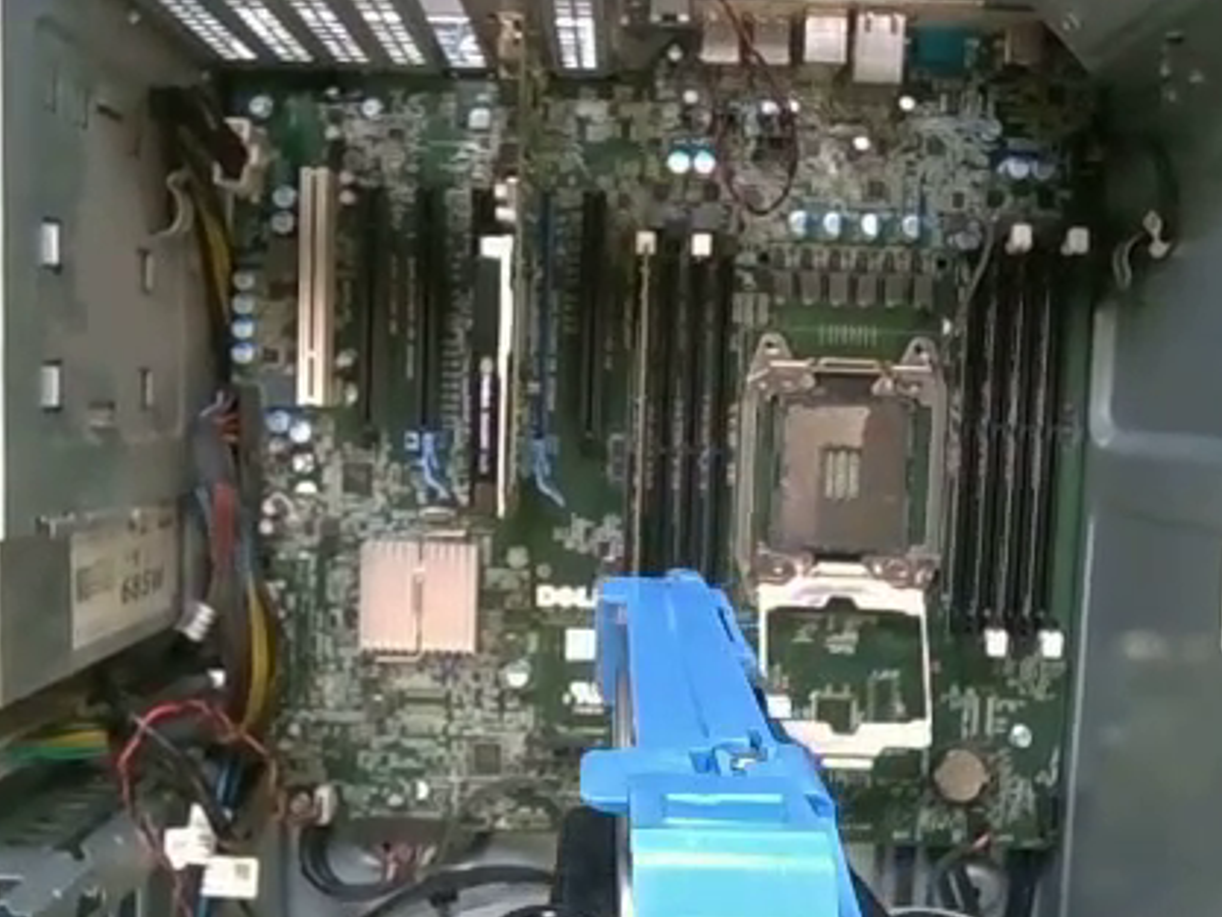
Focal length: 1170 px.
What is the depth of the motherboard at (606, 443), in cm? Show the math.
Actual span ≈ 31.4 cm
Endpoints: (259, 443), (1079, 443)
Apparent span = 1079 - 259 = 820 px
Depth = focal length · actual span / apparent span = 1170 · 31.4 / 820 = 44.8 cm
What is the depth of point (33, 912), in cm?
31.9
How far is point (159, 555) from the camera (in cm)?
40.7
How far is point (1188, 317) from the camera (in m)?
0.370
